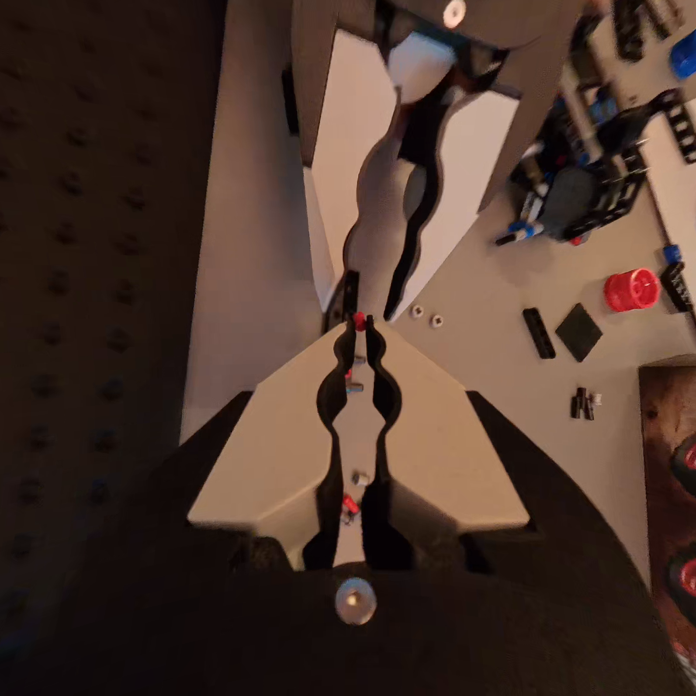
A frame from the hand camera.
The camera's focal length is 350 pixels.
<question>How far away from the viewer does the black tile seen at (x=578, y=332) sit? (Unit: cm) A rough figure will do.</question>
<answer>26</answer>
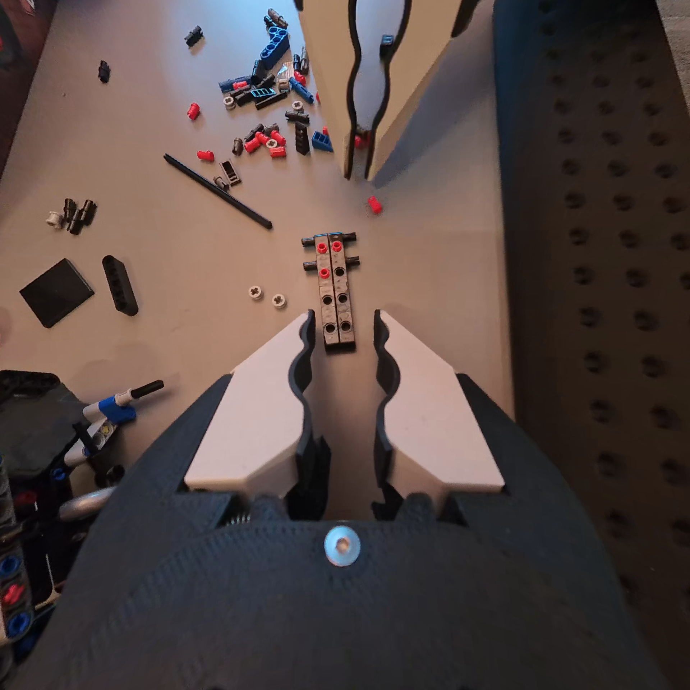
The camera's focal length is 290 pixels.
<question>How far away from the viewer does the long black axle seen at (x=218, y=190) sit? (Unit: cm) A rough figure will do.</question>
<answer>18</answer>
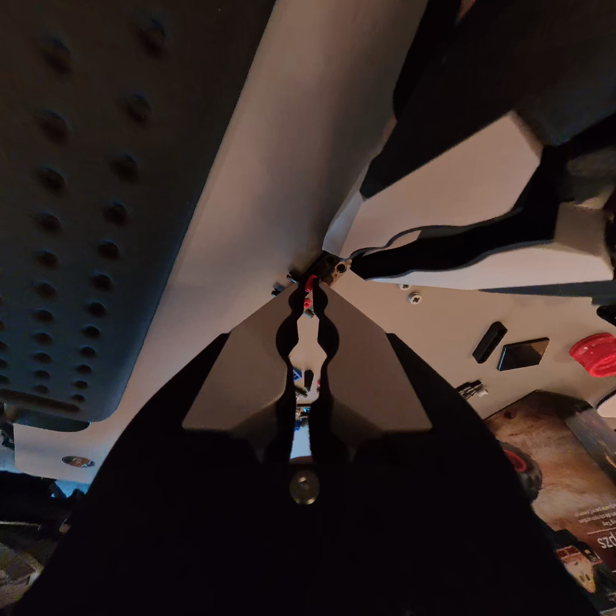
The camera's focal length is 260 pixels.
<question>How far away from the viewer does pixel (x=175, y=293) sit? (Unit: cm) A rough figure will do.</question>
<answer>17</answer>
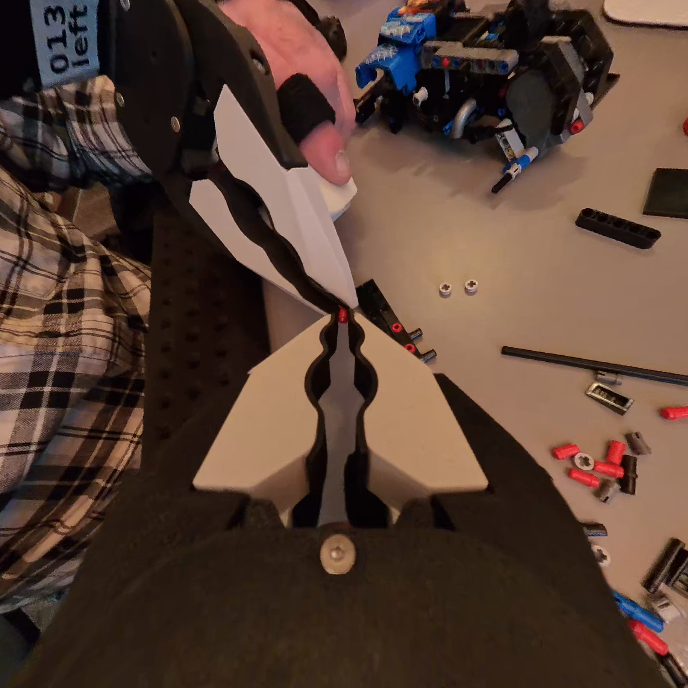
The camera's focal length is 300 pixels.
<question>How far away from the viewer does pixel (x=479, y=195) sit? (Unit: cm) A rough figure will do.</question>
<answer>21</answer>
